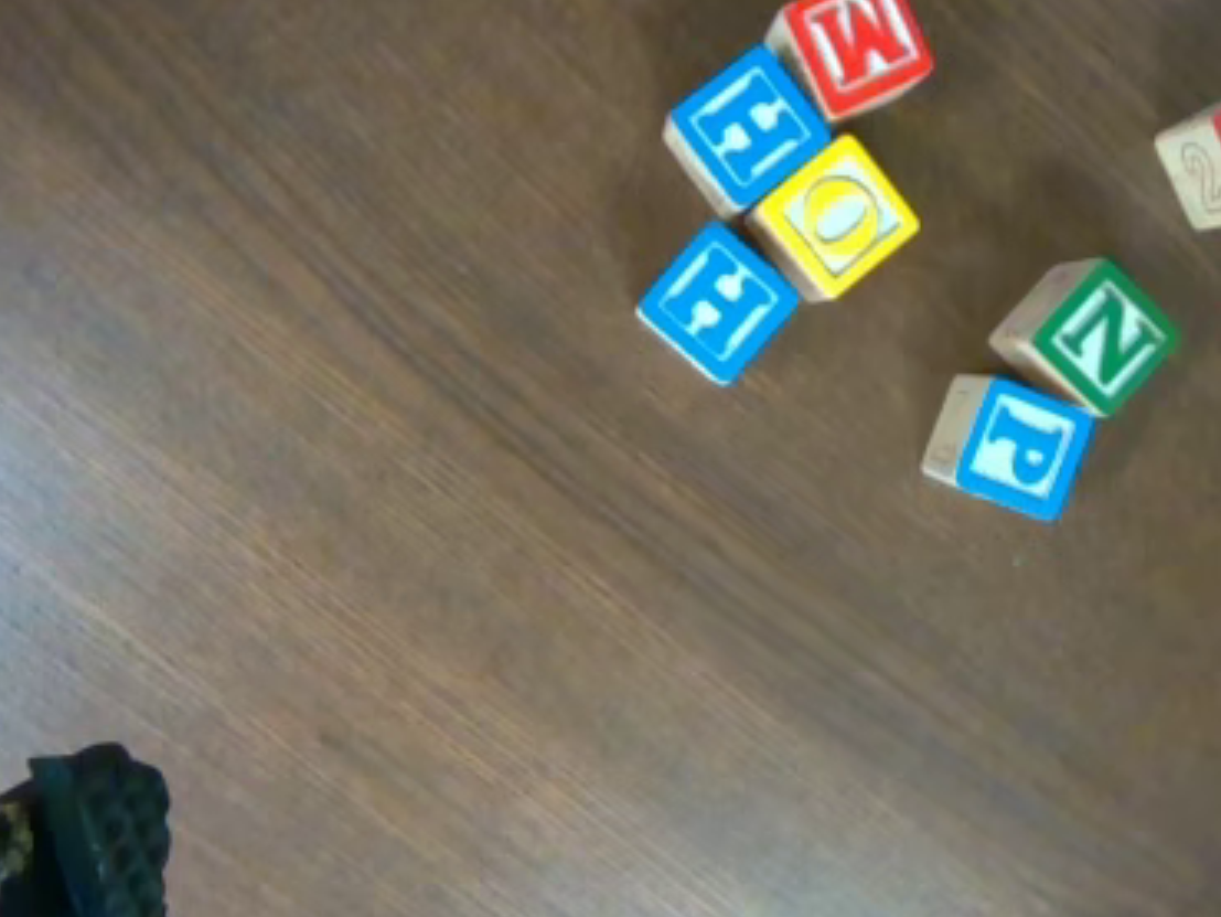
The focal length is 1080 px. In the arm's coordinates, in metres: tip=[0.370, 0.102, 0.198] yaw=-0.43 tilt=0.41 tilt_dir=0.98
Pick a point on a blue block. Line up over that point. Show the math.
Blue block: pixel (716, 306)
Where the gripper would land: (639, 508)
Error right in the image ≈ 0.018 m
Error up in the image ≈ 0.054 m
Image right, in the arm's axes = (cos(yaw), sin(yaw)) = (cos(-0.43), sin(-0.43)) = (0.909, -0.417)
Image up, in the arm's axes = (-sin(yaw), cos(yaw)) = (0.417, 0.909)
Move = error right * image right + error up * image up = 0.018 * (0.909, -0.417) + 0.054 * (0.417, 0.909) = (0.039, 0.042) m
New position = tip + move = (0.370, 0.102) + (0.039, 0.042) = (0.409, 0.144) m
Length of the move = sqrt(0.039^2 + 0.042^2) = 0.057 m
Lined up already (within 0.02 m)? 0.057 >= 0.02, so no
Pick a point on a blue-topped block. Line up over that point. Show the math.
Blue-topped block: pixel (746, 134)
Where the gripper would land: (639, 508)
Error right in the image ≈ 0.025 m
Error up in the image ≈ 0.098 m
Image right, in the arm's axes = (cos(yaw), sin(yaw)) = (cos(-0.43), sin(-0.43)) = (0.909, -0.417)
Image up, in the arm's axes = (-sin(yaw), cos(yaw)) = (0.417, 0.909)
Move = error right * image right + error up * image up = 0.025 * (0.909, -0.417) + 0.098 * (0.417, 0.909) = (0.064, 0.079) m
New position = tip + move = (0.370, 0.102) + (0.064, 0.079) = (0.434, 0.181) m
Length of the move = sqrt(0.064^2 + 0.079^2) = 0.102 m
Lined up already (within 0.02 m)? 0.102 >= 0.02, so no
